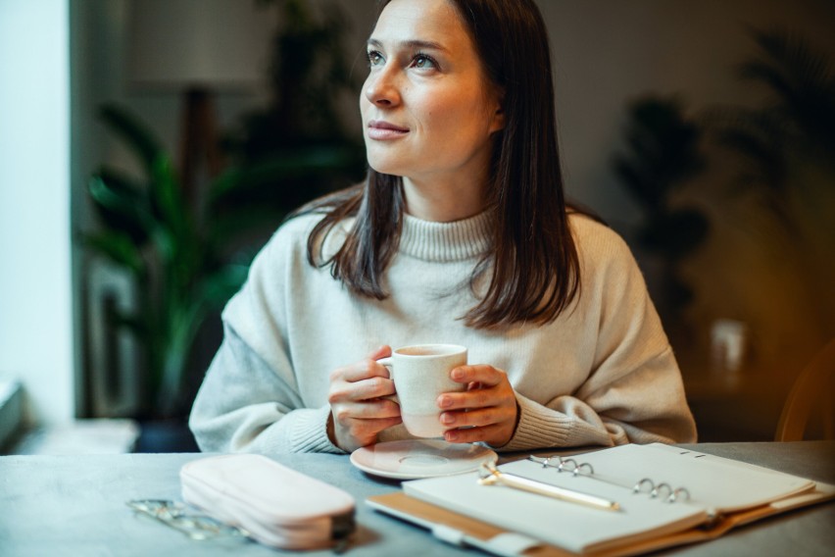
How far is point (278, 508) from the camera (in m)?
0.763
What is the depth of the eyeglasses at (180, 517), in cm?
78.9
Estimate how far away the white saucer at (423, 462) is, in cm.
98.0
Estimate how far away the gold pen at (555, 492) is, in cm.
81.1
